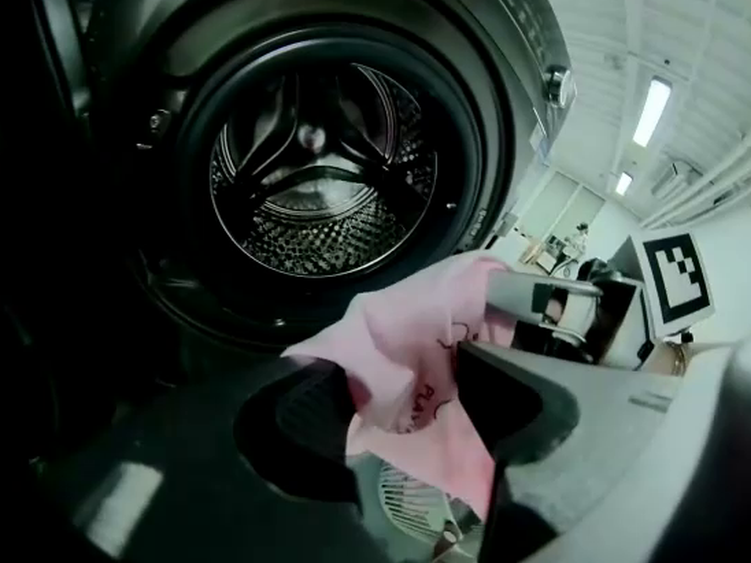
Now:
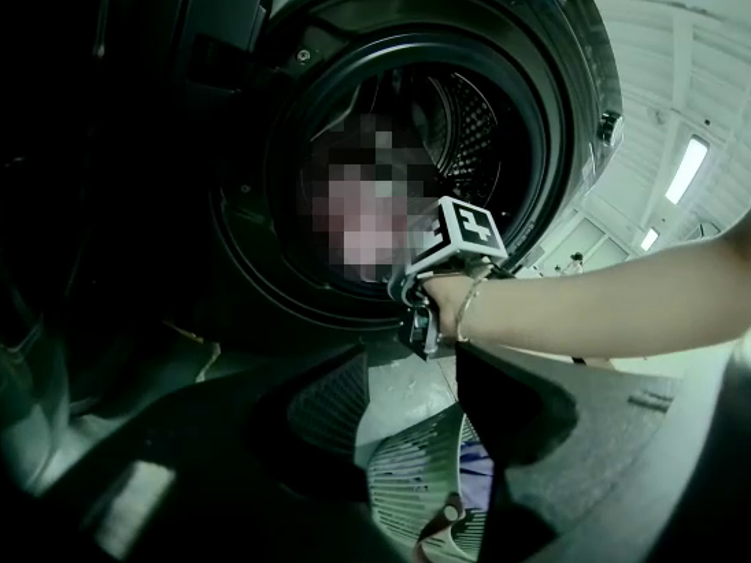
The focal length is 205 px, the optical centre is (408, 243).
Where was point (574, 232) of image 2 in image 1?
[548, 187]
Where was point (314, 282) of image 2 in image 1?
[265, 323]
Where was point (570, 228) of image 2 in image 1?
[544, 183]
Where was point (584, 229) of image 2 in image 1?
[557, 182]
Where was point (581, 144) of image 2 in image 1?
[522, 112]
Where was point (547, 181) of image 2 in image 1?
[490, 162]
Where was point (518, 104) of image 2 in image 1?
[429, 86]
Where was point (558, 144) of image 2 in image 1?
[494, 119]
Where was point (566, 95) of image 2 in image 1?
[491, 60]
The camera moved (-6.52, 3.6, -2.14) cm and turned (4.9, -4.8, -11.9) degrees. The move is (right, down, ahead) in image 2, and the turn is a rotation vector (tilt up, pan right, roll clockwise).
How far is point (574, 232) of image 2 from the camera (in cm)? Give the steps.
In image 1: (548, 187)
Lens distortion: too large to triangulate
Depth ≈ 432.8 cm
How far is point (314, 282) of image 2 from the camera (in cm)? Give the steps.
In image 1: (265, 323)
Lens distortion: too large to triangulate
Depth ≈ 27.3 cm
